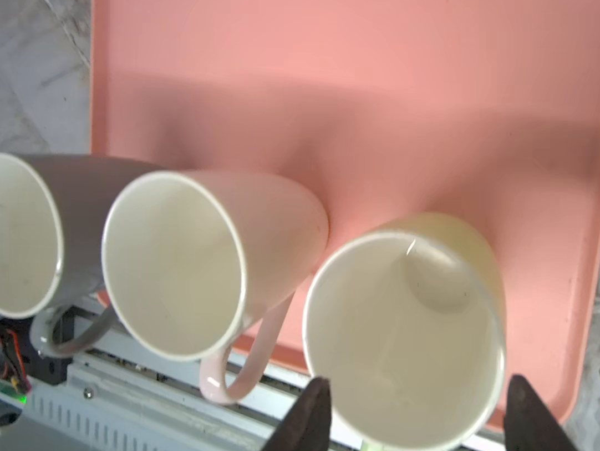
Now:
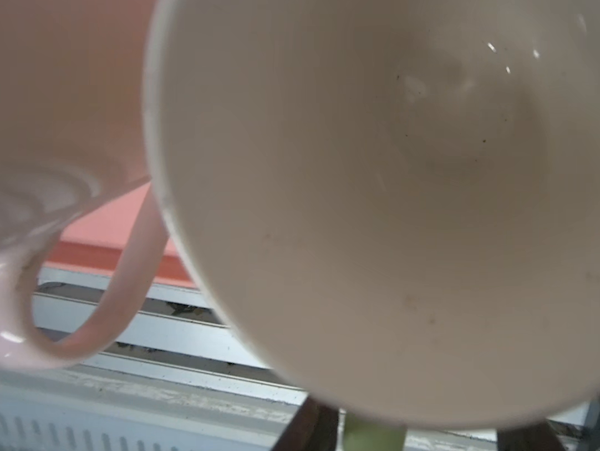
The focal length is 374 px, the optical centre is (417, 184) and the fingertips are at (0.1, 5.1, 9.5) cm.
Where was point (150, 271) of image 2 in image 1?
[268, 354]
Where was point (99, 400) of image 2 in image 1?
[200, 439]
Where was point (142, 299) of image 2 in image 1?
[262, 370]
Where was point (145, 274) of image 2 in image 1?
[265, 355]
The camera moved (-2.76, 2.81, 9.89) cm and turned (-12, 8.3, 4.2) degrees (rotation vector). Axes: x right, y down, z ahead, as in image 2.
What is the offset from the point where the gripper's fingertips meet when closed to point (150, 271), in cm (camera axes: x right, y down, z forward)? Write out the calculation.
Match in image 1: (268, 354)
Lens distortion: small
Without the rotation = (268, 354) rotated by (12, -8.3, -4.2) degrees = (225, 286)
Parallax in x = 225 - 150 = 75 px
Pixels from centre = 225 - 417 = -192 px
Depth = (focal length × move right - pixels from centre × move ahead) / parallax = (374 × (-2.76) - (-192) × 9.89) / 75 = (-1032.24 - (-1898.88)) / 75 = 866.64 / 75 = 11.6 cm
Right of the camera ≈ -8.3 cm
Down from the camera ≈ 2.5 cm
From the fingertips = (right, down, depth) - fingertips = (-8.3, 2.5, 11.6) - (0.1, 5.1, 9.5) = (-8.4, -2.6, 2.1) cm
Would closing now pinch that exact spot? no
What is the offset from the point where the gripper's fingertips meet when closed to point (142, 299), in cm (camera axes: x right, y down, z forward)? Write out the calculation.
Match in image 1: (262, 370)
Lens distortion: small
Without the rotation = (262, 370) rotated by (12, -8.3, -4.2) degrees = (222, 302)
Parallax in x = 222 - 142 = 80 px
Pixels from centre = 222 - 417 = -195 px
Depth = (focal length × move right - pixels from centre × move ahead) / parallax = (374 × (-2.76) - (-195) × 9.89) / 80 = (-1032.24 - (-1928.55)) / 80 = 896.31 / 80 = 11.2 cm
Right of the camera ≈ -8.2 cm
Down from the camera ≈ 3.2 cm
From the fingertips = (right, down, depth) - fingertips = (-8.2, 3.2, 11.2) - (0.1, 5.1, 9.5) = (-8.3, -1.9, 1.7) cm
Would closing now pinch that exact spot? no
